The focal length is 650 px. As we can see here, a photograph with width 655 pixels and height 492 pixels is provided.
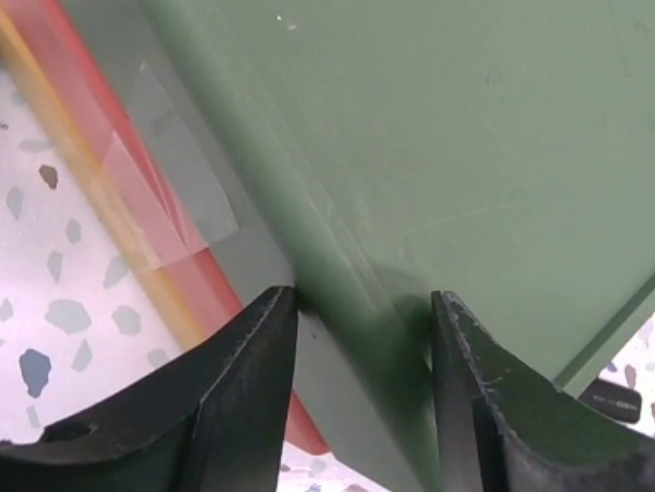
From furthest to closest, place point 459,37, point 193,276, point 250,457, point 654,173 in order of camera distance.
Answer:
point 193,276
point 654,173
point 459,37
point 250,457

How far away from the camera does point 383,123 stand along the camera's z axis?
0.488 ft

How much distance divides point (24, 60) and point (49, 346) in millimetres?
135

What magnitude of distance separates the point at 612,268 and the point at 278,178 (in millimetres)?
102

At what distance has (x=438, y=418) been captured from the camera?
12.4 cm

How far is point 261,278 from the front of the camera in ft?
0.52

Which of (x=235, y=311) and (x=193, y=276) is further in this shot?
(x=193, y=276)

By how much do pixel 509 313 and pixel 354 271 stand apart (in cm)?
4.7

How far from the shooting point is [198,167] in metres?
0.15

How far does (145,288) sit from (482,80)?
0.721 ft

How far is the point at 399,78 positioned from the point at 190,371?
3.41 inches

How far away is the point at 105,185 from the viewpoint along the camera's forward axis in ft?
0.86

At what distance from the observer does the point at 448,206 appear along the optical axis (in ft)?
0.51

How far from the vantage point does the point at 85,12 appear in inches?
6.43

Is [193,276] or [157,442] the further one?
[193,276]

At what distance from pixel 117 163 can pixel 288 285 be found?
0.10 meters

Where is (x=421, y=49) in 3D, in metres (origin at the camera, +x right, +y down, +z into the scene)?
(0.023, -0.048, 0.154)

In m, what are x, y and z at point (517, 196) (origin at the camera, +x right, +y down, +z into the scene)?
(0.049, -0.013, 0.164)

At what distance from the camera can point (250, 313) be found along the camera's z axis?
126mm

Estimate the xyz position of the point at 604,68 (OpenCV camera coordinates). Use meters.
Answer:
(0.081, -0.052, 0.180)

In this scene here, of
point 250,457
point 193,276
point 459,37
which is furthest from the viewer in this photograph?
point 193,276

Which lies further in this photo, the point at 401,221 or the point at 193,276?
the point at 193,276

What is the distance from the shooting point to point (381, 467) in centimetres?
16.1
